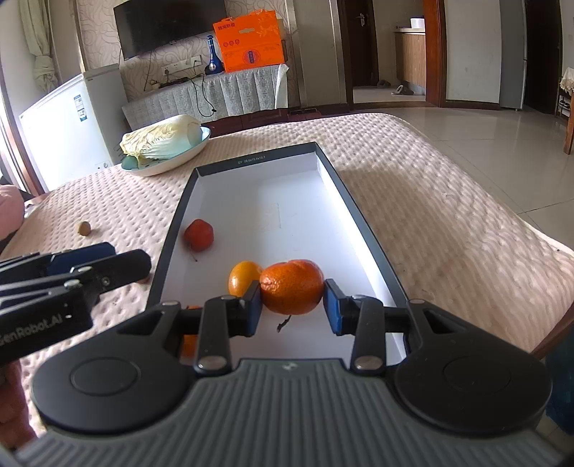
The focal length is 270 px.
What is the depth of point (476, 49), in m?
1.713
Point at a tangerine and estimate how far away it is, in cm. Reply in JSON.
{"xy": [291, 286], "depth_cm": 12.7}
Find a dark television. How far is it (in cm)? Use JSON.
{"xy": [148, 24], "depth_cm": 143.7}
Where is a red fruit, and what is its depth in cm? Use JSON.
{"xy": [198, 235], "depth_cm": 25.4}
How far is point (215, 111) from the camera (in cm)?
163.0
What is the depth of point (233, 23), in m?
1.293
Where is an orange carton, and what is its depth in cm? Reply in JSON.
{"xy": [250, 39], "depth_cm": 138.1}
